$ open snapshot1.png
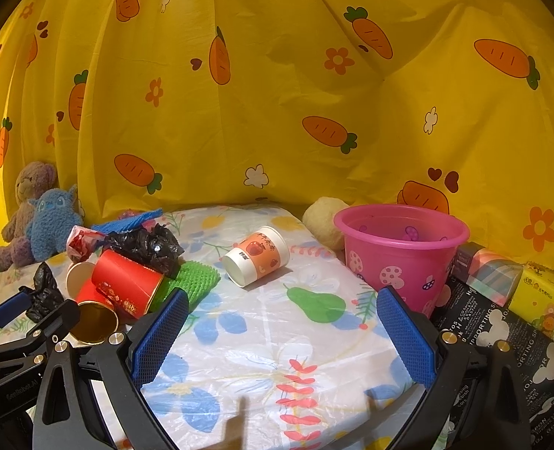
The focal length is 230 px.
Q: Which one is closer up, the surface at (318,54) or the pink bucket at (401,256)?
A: The pink bucket at (401,256) is nearer.
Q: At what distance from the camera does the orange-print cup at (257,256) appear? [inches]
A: Somewhere near 12.2 inches.
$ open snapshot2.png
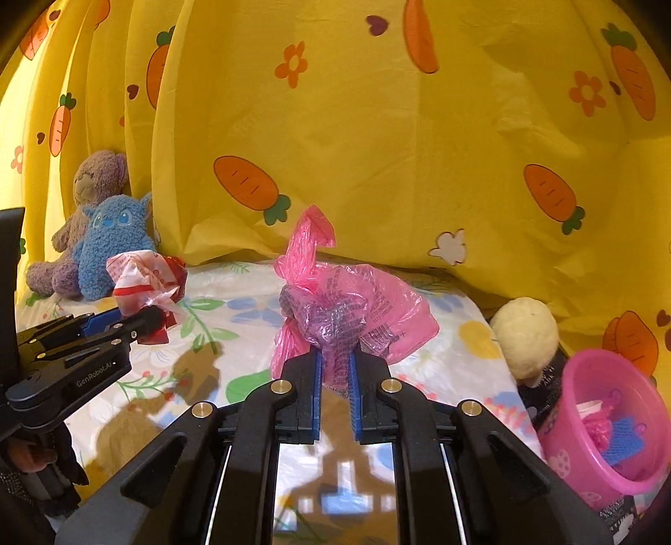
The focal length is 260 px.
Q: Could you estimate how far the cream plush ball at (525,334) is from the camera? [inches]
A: Looks like 12.4 inches.
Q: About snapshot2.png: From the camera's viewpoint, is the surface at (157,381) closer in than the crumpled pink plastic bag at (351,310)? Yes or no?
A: no
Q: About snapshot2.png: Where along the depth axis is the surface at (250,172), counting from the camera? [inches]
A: It's roughly 16.5 inches from the lens.
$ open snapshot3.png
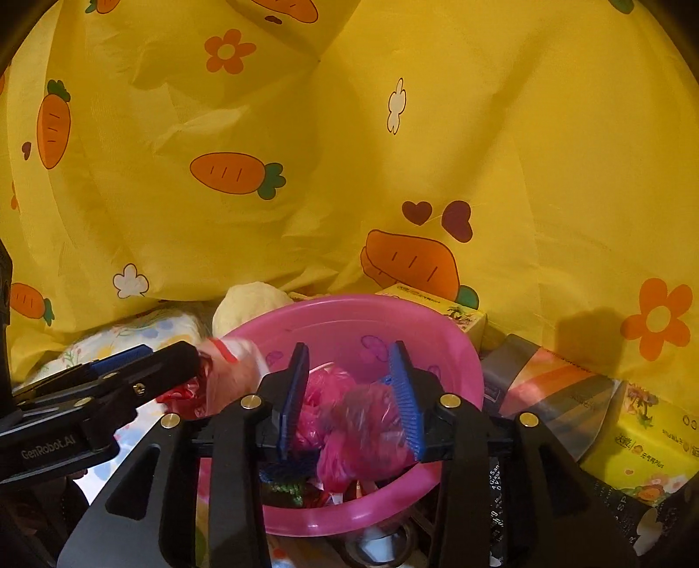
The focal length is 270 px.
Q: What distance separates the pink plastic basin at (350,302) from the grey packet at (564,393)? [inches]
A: Close to 9.5 inches.
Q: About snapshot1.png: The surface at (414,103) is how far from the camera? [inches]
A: I'd estimate 17.8 inches.
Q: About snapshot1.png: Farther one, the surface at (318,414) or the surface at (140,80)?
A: The surface at (140,80).
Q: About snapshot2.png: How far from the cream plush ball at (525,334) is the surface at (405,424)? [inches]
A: 15.1 inches or so.
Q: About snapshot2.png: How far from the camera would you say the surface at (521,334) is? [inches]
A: Estimated at 12.6 inches.
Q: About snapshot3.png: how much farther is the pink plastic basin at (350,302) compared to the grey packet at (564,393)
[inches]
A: 4.4 inches behind.
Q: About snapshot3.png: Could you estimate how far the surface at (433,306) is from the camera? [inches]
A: 13.2 inches from the camera.
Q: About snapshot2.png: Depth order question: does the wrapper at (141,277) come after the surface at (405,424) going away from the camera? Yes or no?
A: yes
